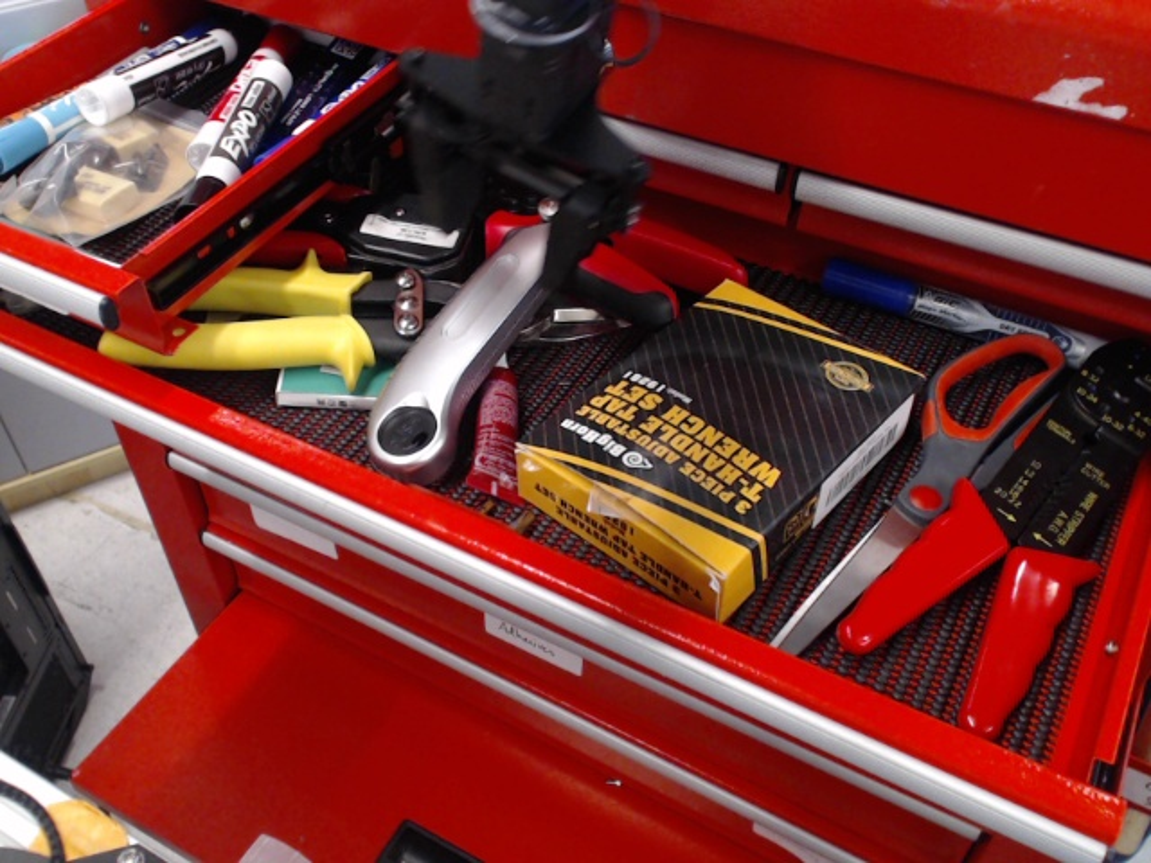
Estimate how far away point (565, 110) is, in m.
0.383
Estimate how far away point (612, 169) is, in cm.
37.7
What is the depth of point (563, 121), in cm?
38.7
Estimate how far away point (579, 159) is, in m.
0.378
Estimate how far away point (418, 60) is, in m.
0.395
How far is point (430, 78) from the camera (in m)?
0.391
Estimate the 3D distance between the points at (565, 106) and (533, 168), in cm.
2.7
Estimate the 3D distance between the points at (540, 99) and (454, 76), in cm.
4.7
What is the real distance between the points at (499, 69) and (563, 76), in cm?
2.2
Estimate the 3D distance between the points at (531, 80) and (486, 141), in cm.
4.8
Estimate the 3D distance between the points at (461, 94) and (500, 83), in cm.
2.6
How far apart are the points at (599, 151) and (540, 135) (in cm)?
2.1
